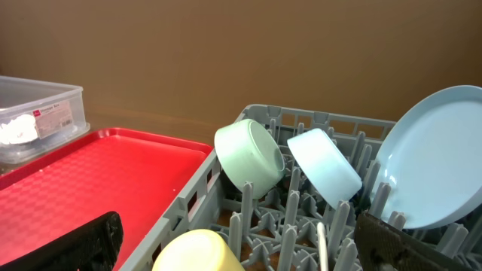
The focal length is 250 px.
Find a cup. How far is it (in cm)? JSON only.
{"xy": [332, 175], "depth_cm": 29.4}
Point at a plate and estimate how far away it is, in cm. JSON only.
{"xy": [429, 156], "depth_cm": 31.3}
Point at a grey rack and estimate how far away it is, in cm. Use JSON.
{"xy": [272, 223], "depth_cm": 32.9}
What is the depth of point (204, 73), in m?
0.63
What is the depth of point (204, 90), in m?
0.65
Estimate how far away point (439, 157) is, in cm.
29.7
